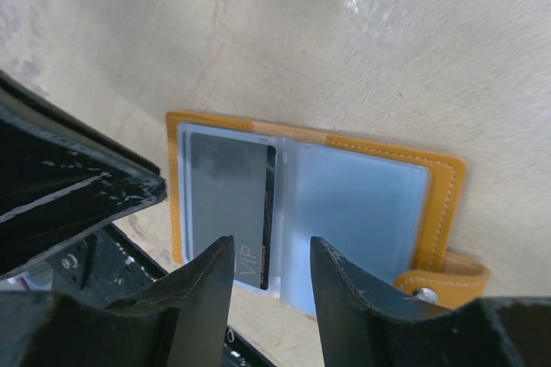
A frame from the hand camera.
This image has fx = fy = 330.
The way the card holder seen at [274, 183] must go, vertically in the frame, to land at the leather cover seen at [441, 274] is down.
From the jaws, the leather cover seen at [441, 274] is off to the right as seen in the photo.
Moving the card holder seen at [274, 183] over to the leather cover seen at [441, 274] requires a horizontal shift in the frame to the right.
